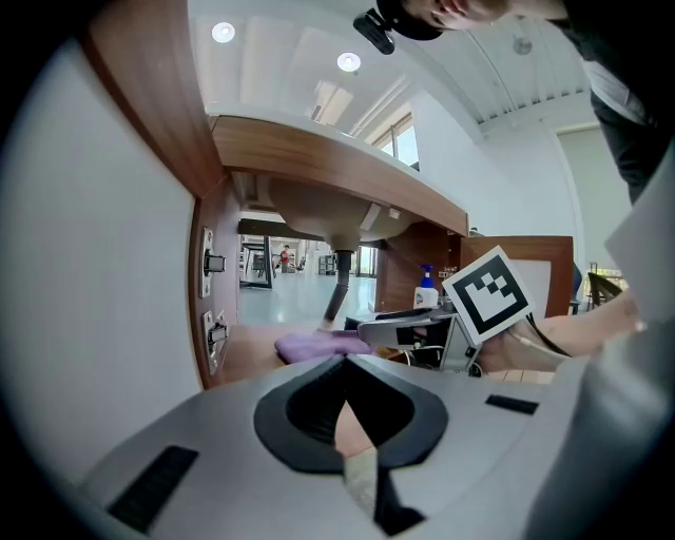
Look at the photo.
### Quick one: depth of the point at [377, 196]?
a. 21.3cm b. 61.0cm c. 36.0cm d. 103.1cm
a

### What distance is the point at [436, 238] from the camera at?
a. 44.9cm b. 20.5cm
a

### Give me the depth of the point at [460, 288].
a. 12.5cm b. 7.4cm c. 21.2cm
a

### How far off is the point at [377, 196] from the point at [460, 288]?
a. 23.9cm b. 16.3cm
b

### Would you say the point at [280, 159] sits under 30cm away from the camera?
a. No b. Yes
b

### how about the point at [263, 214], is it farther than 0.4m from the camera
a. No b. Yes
b

